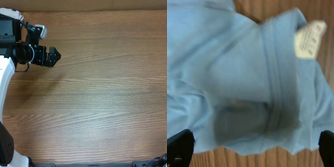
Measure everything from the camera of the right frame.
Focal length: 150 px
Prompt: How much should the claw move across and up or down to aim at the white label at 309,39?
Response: 1.6 inches right, 2.1 inches up

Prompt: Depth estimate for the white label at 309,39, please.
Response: 4.4 inches

